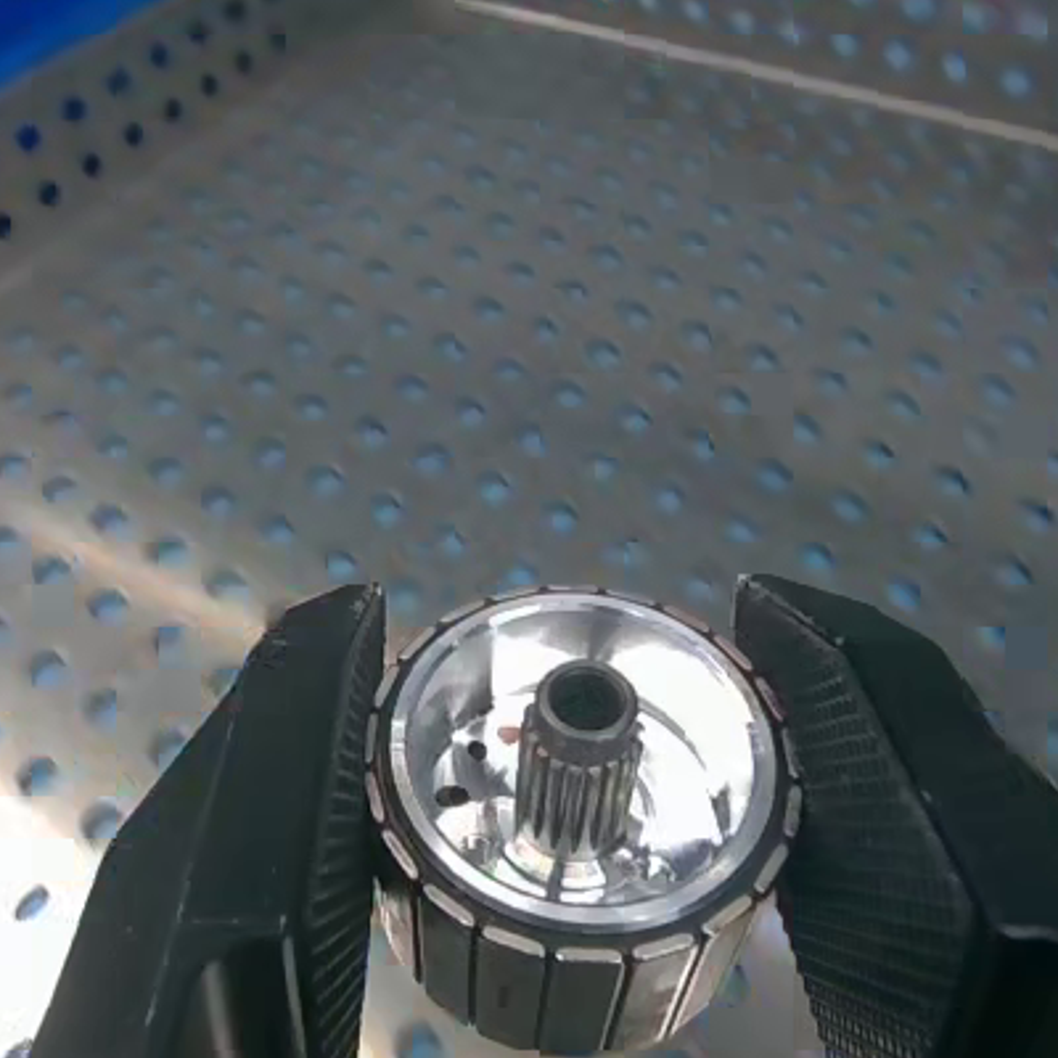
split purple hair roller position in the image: No split purple hair roller visible.
